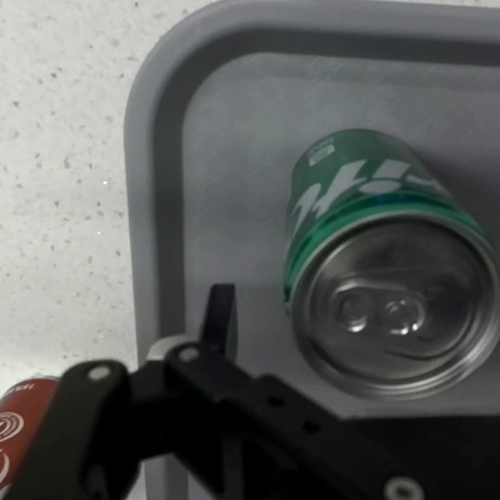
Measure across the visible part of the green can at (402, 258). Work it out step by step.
Physical size ≈ 5.1 cm
Endpoints: (284, 289), (486, 237)
Size in pixels = √((486 - 284)² + (289 - 237)²) = 209 px
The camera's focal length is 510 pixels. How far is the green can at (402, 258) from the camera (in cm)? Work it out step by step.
Distance from the camera = focal length · physical size / size in pixels = 510 · 5.1 / 209 = 12.4 cm
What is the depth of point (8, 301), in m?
0.252
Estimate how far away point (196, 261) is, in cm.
23.7
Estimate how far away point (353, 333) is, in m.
0.129
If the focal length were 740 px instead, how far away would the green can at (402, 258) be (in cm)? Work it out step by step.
Distance from the camera = focal length · physical size / size in pixels = 740 · 5.1 / 209 = 18.1 cm
